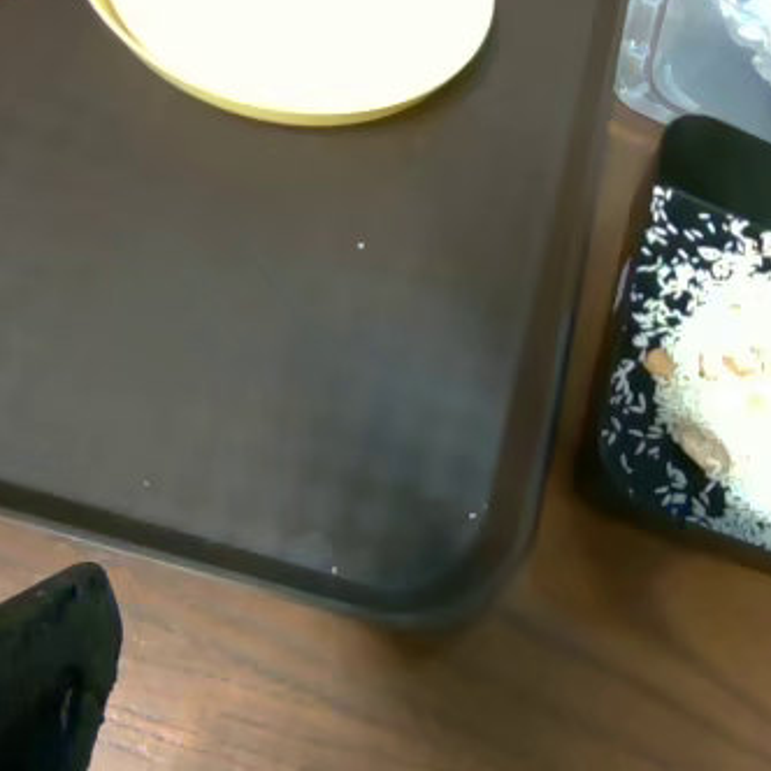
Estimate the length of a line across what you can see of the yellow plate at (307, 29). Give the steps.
True span ~ 16.8 cm
Edge pixels: (112, 30), (488, 30)
Span in pixels = 488 - 112 = 376 px
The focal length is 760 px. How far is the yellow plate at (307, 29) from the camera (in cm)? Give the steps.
Distance from the camera = focal length * true span / span in pixels = 760 * 16.8 / 376 = 34.0 cm
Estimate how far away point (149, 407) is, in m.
0.262
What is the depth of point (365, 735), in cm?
24.1
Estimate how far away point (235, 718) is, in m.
0.233
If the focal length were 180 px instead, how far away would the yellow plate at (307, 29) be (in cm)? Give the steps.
Distance from the camera = focal length * true span / span in pixels = 180 * 16.8 / 376 = 8.0 cm
